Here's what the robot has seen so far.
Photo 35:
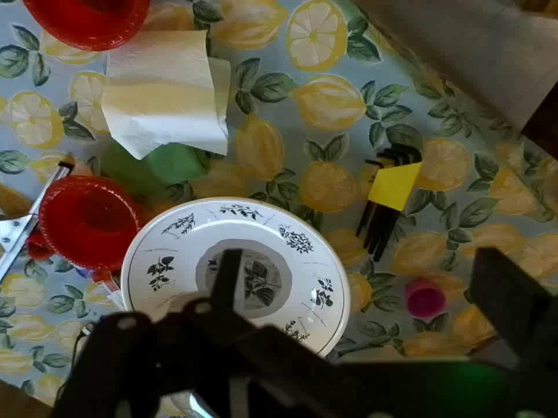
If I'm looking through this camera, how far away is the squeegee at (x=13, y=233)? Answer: I'd estimate 63.8 cm.
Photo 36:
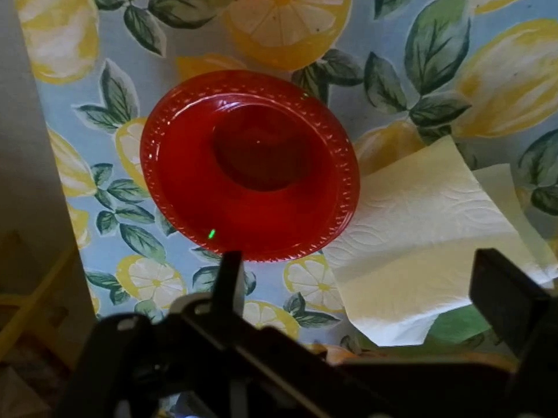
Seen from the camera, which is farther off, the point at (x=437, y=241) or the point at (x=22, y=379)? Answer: The point at (x=22, y=379) is the farther one.
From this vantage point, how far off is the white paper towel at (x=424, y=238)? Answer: The depth is 29.1 cm.
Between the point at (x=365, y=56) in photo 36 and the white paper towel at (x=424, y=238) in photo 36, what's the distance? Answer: It comes to 12.6 cm.
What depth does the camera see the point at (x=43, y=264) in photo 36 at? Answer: I'd estimate 168.0 cm.
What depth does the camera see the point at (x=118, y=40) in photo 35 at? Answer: About 47.7 cm from the camera.
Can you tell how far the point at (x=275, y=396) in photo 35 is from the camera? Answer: Its depth is about 8.4 cm.
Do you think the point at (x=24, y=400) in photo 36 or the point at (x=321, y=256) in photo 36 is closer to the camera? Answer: Should be the point at (x=321, y=256) in photo 36.
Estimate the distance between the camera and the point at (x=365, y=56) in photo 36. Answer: Depth: 26.6 cm.
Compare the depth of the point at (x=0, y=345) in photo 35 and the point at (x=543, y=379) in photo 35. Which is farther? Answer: Probably the point at (x=0, y=345) in photo 35.
